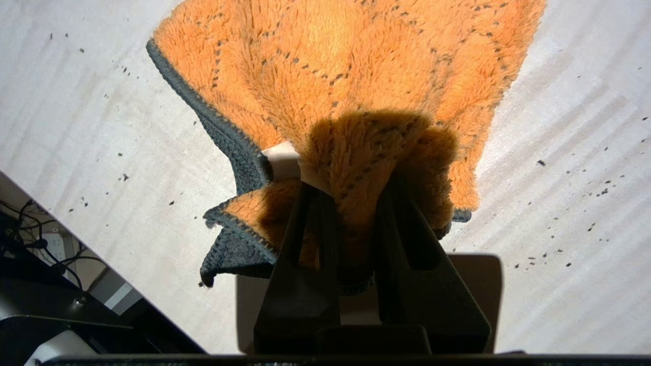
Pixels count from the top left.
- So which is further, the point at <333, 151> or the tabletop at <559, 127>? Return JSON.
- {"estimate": "tabletop at <559, 127>"}
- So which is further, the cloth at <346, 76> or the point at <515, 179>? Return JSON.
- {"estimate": "point at <515, 179>"}
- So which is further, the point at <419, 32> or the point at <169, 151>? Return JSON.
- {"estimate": "point at <169, 151>"}
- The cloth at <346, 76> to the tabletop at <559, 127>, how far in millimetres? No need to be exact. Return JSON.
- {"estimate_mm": 98}
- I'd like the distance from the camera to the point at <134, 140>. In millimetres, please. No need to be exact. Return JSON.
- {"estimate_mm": 146}
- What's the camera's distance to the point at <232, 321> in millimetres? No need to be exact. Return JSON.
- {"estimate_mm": 154}
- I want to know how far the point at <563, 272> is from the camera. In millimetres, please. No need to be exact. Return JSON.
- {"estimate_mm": 141}
